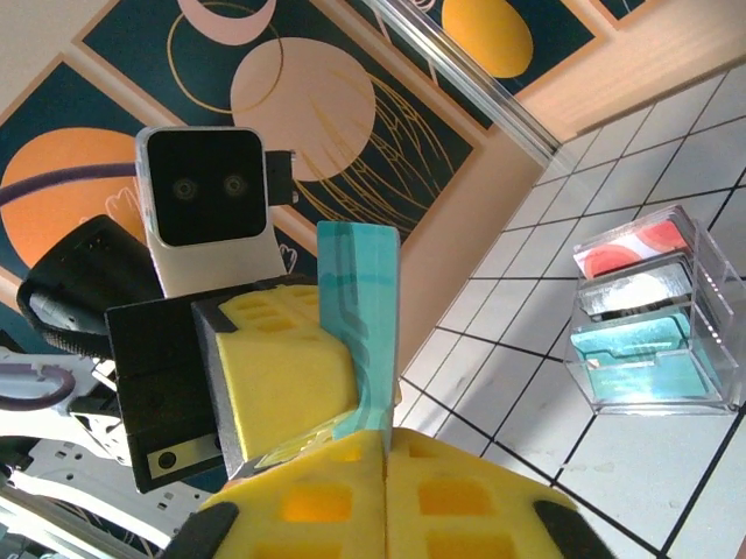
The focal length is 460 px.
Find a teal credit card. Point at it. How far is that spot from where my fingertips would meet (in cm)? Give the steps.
Where the fingertips would meet: pixel (382, 454), depth ≈ 9.3 cm
Teal credit card: pixel (638, 360), depth ≈ 32.5 cm
Forward = object depth − fingertip depth = 32.5 − 9.3 = 23.2 cm
Right of the fingertips ≈ 18.7 cm
Down from the fingertips ≈ 2.0 cm
Straight-line distance = √(forward² + right² + down²) = √(23.2² + 18.7² + 2.0²) = 29.9 cm
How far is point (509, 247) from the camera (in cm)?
71.8
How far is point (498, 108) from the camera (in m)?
0.856
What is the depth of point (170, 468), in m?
0.163
